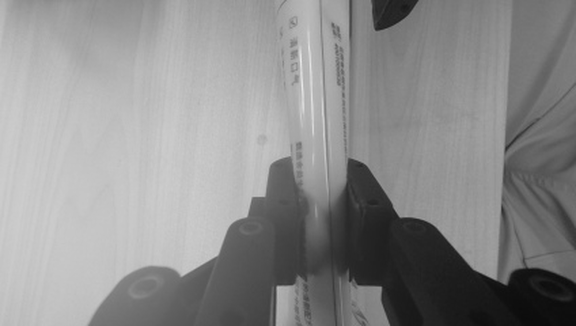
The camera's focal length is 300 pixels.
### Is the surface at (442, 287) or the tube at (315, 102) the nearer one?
the surface at (442, 287)

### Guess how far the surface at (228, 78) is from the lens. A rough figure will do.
178 mm

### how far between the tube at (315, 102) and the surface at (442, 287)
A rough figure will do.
50 mm

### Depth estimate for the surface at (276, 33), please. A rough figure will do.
181 mm

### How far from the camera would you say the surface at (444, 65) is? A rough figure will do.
184 mm

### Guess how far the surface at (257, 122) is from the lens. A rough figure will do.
177 mm

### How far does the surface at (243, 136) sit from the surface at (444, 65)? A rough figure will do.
133 mm

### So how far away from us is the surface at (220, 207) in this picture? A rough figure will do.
174 mm

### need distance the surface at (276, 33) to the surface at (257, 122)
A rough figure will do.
57 mm

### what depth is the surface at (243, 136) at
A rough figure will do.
177 mm

